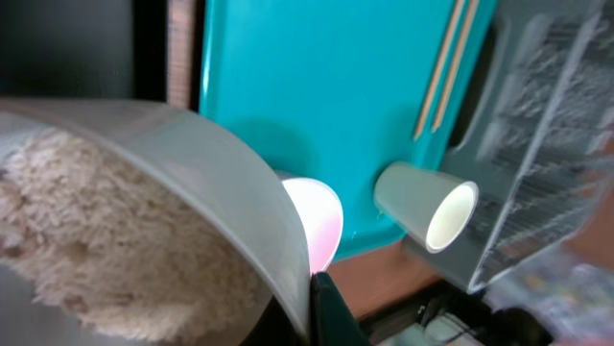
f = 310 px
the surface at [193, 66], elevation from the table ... 0 millimeters
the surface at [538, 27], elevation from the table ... 69 millimeters
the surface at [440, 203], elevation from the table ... 85 millimeters
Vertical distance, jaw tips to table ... 156 millimeters
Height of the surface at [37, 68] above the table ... 0 millimeters
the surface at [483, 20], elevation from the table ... 21 millimeters
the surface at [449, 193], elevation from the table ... 86 millimeters
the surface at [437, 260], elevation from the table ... 54 millimeters
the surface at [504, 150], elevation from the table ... 80 millimeters
